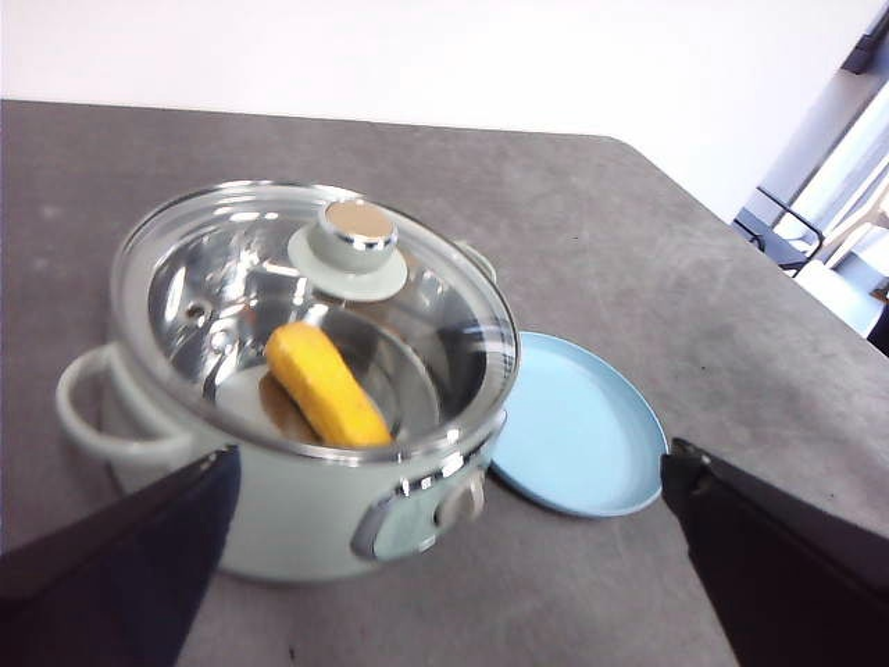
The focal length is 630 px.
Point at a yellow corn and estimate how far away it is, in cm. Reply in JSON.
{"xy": [327, 386], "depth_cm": 39.6}
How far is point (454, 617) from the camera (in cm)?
40.7
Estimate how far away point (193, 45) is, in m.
0.72
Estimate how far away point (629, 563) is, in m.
0.48
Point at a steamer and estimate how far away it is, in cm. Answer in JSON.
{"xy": [307, 416], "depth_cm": 40.3}
